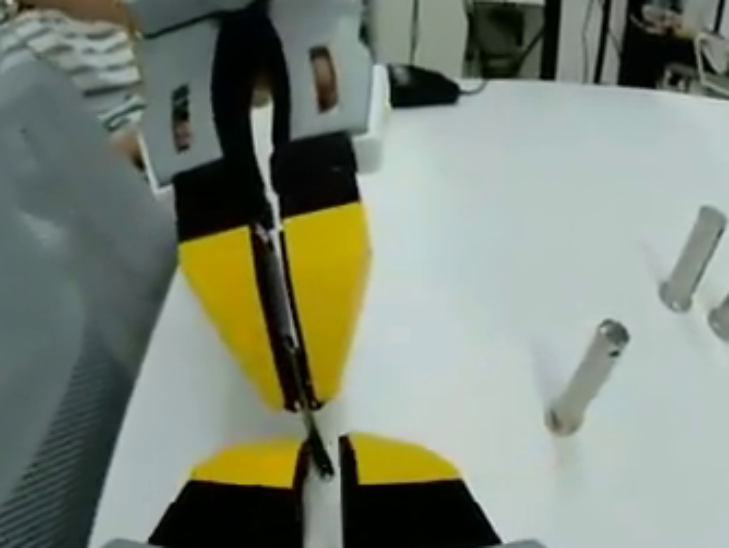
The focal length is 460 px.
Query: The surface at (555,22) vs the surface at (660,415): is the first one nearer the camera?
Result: No
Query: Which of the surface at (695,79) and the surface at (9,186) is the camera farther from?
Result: The surface at (695,79)
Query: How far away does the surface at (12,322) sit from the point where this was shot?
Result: 181 millimetres
